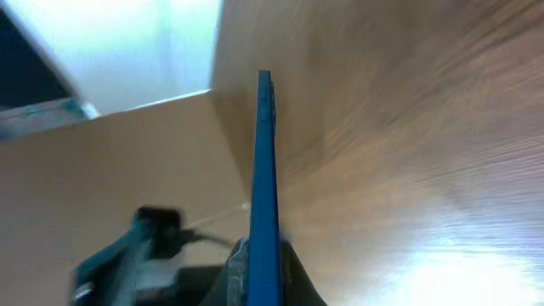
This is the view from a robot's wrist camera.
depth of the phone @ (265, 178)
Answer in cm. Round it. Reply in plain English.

The camera is 10 cm from the phone @ (265, 178).

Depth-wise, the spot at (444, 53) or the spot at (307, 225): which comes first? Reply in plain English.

The closer one is the spot at (444, 53).

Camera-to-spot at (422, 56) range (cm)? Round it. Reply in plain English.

Approximately 23 cm.

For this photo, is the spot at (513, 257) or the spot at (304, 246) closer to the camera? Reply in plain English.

Going with the spot at (513, 257).

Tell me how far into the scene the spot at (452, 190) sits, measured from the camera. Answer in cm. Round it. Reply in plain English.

Maybe 24 cm.

